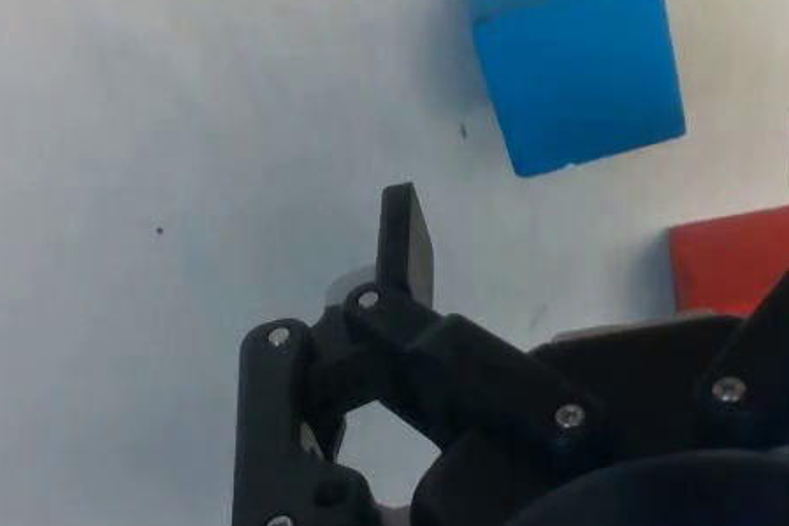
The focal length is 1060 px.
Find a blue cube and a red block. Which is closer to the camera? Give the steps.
Blue cube: at (571, 39), depth ≈ 27.6 cm
Red block: at (728, 259), depth ≈ 35.8 cm
Compare the depths: 27.6 < 35.8
Closer: blue cube
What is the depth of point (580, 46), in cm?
27.8
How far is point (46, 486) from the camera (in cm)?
45.8
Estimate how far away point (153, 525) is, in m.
0.47
